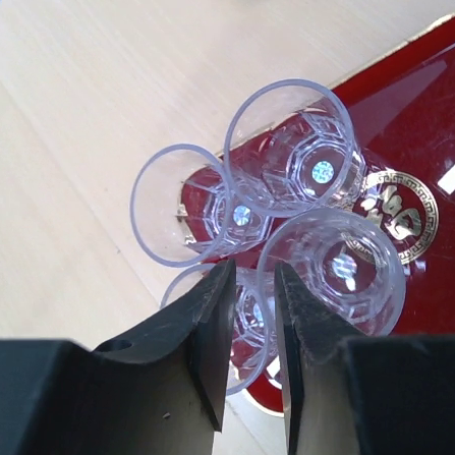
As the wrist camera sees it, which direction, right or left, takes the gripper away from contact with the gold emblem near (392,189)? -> Left.
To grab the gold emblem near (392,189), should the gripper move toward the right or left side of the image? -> Right.
